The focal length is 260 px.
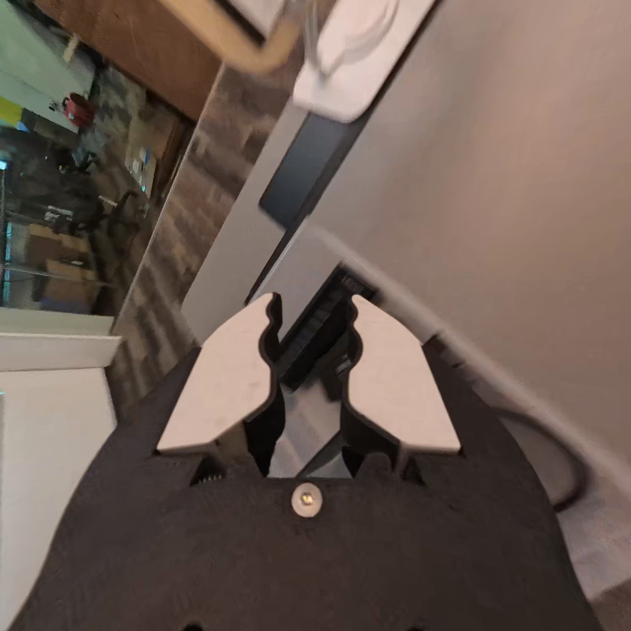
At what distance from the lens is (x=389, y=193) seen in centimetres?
30.4

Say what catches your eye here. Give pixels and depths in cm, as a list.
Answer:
- black USB hub (319, 332): 29.7 cm

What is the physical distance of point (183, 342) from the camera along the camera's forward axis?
1939 mm

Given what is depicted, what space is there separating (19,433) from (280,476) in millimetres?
2841

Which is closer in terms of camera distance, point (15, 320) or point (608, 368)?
point (608, 368)

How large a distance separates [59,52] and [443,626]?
749.1 centimetres

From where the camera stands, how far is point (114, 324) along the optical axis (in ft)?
9.38

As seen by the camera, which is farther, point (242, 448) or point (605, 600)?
point (605, 600)

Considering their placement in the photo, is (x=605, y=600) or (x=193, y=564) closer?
(x=193, y=564)

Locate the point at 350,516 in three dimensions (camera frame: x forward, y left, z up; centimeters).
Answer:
(4.8, -0.6, -3.6)

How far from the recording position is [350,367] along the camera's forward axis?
274 millimetres

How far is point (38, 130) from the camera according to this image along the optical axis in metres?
4.93

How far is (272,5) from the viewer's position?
8.80 inches

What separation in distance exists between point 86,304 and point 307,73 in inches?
140.58

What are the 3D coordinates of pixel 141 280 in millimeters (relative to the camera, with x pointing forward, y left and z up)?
(2544, 1675, 339)

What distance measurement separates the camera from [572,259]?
0.20m

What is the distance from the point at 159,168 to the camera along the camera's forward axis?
2.32 metres

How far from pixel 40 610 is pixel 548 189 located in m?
0.33
